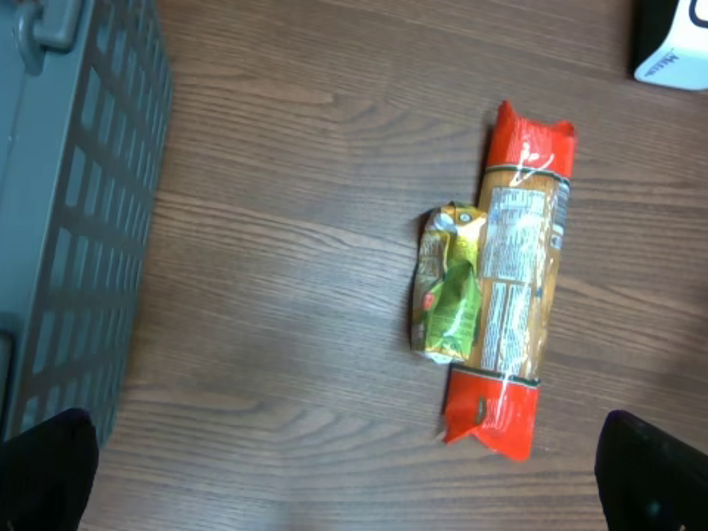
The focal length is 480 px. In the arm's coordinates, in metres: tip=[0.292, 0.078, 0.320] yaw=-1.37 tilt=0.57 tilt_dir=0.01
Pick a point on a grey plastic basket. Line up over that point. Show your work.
Grey plastic basket: at (67, 78)
Going straight down, the gripper lands at: (291, 341)
Offset right in the image ≈ -0.096 m
Offset up in the image ≈ 0.113 m
Image right, in the arm's axes = (cos(yaw), sin(yaw)) = (cos(-1.37), sin(-1.37)) = (0.199, -0.980)
Image up, in the arm's axes = (-sin(yaw), cos(yaw)) = (0.980, 0.199)
Move = offset right × image right + offset up × image up = -0.096 × (0.199, -0.980) + 0.113 × (0.980, 0.199) = (0.092, 0.117) m
New position = tip + move = (0.292, 0.078) + (0.092, 0.117) = (0.384, 0.195) m
Length of the move = √(0.092² + 0.117²) = 0.149 m
Lined up before moving (within 0.02 m)? 0.149 ≥ 0.02, so no
